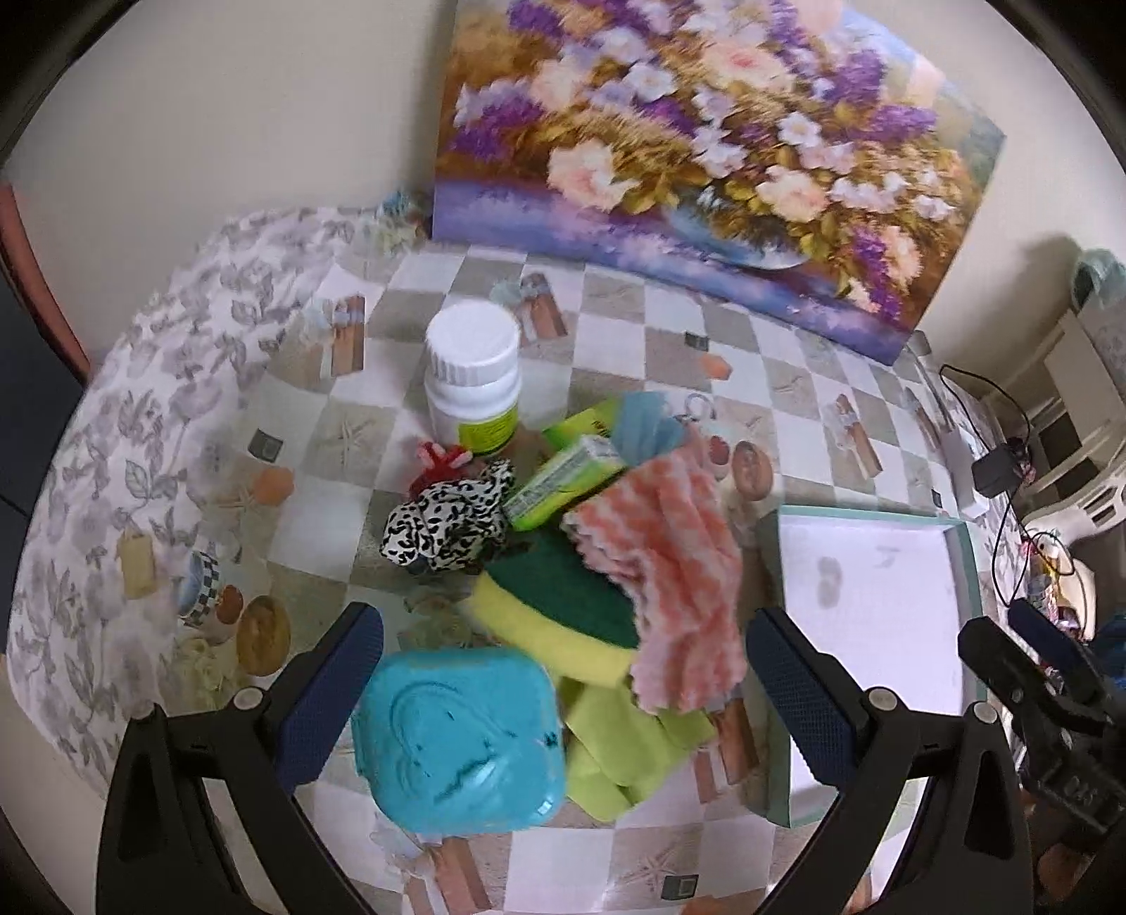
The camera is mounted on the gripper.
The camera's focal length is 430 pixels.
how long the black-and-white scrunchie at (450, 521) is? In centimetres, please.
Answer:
7.8 cm
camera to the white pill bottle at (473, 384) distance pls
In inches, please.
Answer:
8.7 in
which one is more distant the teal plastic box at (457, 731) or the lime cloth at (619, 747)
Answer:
the lime cloth
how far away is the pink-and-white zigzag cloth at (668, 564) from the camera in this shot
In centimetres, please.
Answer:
21.4 cm
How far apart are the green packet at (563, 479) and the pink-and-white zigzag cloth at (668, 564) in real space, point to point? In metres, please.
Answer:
0.071 m
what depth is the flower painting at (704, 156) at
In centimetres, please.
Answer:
30.6 cm
